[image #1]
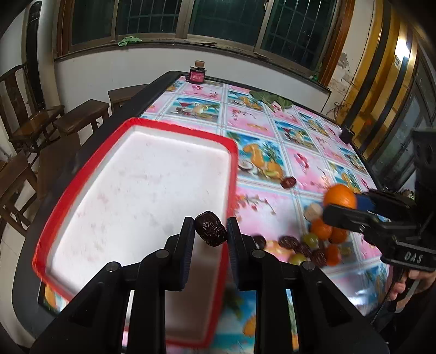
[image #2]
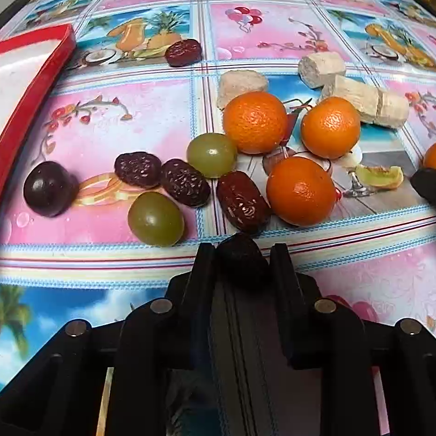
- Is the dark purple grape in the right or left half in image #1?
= right
